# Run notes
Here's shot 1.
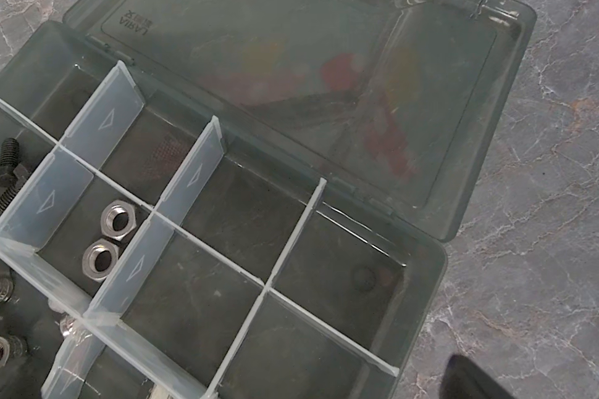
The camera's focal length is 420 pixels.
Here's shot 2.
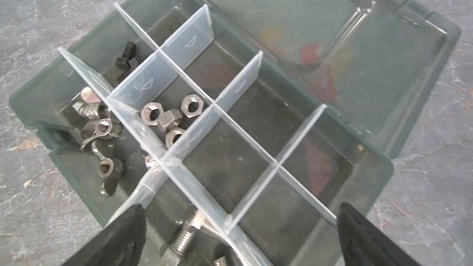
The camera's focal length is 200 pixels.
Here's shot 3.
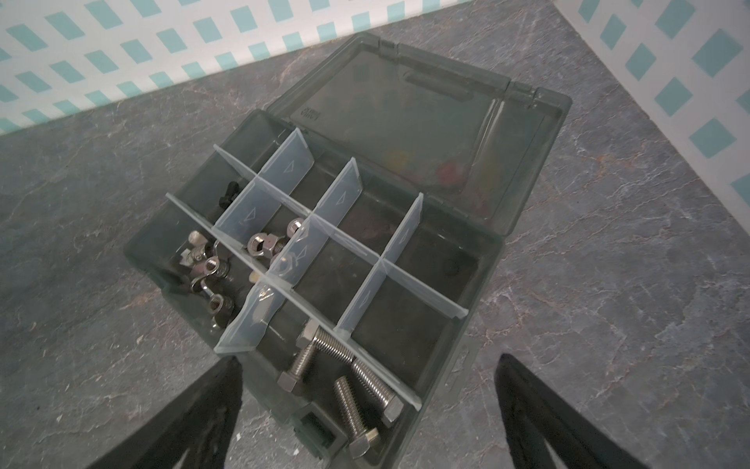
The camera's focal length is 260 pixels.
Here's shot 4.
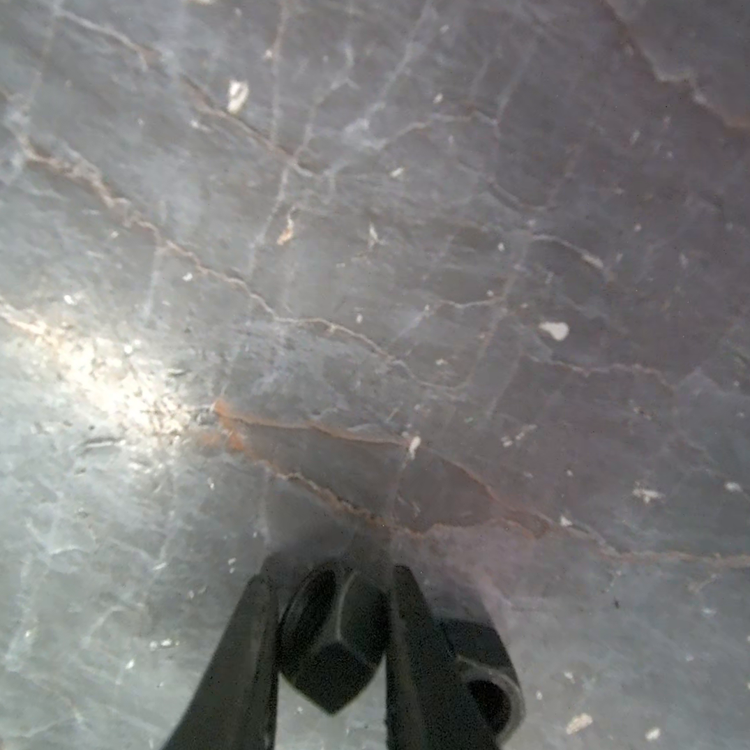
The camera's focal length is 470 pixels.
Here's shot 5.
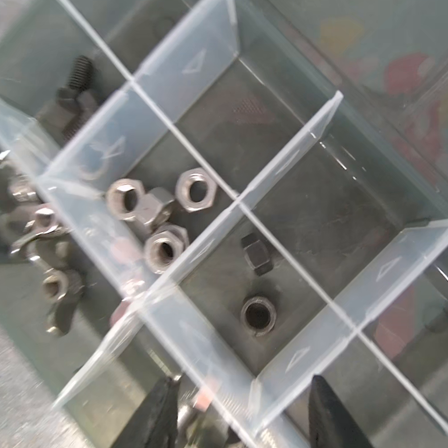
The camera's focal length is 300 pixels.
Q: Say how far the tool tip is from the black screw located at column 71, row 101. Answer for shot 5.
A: 183 millimeters.
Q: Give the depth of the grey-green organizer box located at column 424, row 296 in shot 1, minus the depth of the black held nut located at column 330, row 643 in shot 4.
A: 138 millimeters.
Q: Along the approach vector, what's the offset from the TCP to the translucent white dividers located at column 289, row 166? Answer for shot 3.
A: 221 millimeters.
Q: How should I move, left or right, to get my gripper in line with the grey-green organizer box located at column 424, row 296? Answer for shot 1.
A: Right.
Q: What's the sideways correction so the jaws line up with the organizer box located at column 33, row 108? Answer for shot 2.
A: 205 millimeters left.
